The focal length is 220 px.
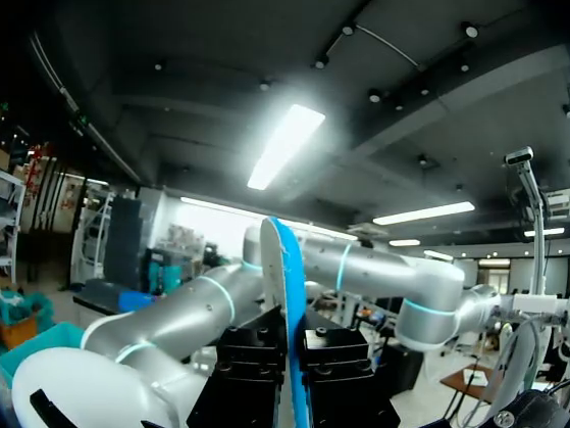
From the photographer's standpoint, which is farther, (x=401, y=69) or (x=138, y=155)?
(x=138, y=155)

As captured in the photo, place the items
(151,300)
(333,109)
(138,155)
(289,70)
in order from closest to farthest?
1. (151,300)
2. (289,70)
3. (333,109)
4. (138,155)

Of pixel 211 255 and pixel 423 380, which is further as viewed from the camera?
pixel 211 255

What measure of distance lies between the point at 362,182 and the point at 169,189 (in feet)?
14.31

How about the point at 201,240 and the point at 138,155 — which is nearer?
the point at 138,155

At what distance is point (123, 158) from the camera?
11.583 feet

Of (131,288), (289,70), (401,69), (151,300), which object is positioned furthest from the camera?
(289,70)

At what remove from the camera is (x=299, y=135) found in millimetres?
1931

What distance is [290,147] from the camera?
2136 millimetres

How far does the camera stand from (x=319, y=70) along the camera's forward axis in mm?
1847

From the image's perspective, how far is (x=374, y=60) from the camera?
5.003 feet

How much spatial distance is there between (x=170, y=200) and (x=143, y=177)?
0.99 m

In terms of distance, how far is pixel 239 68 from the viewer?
6.432 feet

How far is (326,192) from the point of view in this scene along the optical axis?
4.56m

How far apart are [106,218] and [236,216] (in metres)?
3.15

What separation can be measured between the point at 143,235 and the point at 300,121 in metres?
1.65

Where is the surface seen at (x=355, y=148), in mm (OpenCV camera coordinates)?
(876, -835, 2537)

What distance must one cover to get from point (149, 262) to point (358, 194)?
389.9 cm

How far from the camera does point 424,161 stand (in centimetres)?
270.2

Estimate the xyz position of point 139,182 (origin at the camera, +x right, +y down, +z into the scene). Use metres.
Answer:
(-3.601, -0.855, 4.417)

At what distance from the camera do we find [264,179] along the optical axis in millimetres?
2907

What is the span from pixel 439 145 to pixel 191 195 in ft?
16.80

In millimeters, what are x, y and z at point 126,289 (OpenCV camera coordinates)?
(-1194, 532, 1221)
